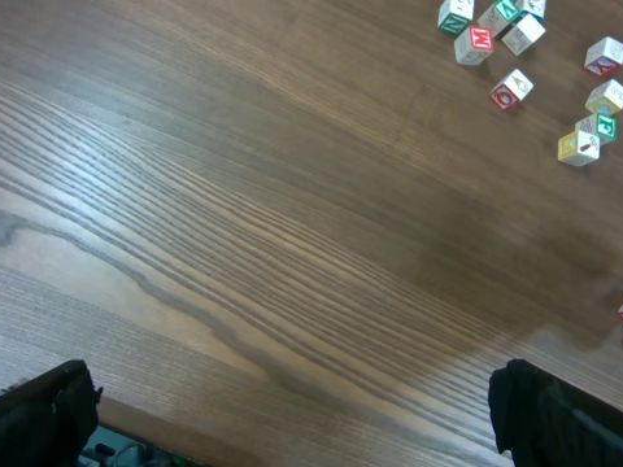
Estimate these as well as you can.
(1) Is the distance from the camera to pixel 496,83 greater than the distance to pixel 109,79?
Solution: yes
(2) How far is pixel 513,179 from where the picture was taken? No need to be exact. Say it as you would aloud.
Solution: fifty centimetres
(3) Find the distance between pixel 182,328 and the camera. No need to be exact. Say it as you would aloud.
Solution: thirty-eight centimetres
(4) Find the distance between pixel 454,87 and the camera. No need to be exact. Say it as you would aloud.
Solution: fifty centimetres
(5) Find the distance between pixel 569,405 and the camera. No need to be exact. Say it as you would aloud.
Solution: seven centimetres
(6) What's the depth of pixel 417,326 in this frame? No need to be exact. Say it as you would aloud.
Solution: forty-three centimetres
(7) Judging from the image, how far is pixel 417,326 from pixel 513,179? No need to be exact. Say it as you would aloud.
Solution: twenty-one centimetres
(8) How far is pixel 454,87 away from pixel 182,328? No need to be exact. Say it as you would aloud.
Solution: forty-one centimetres
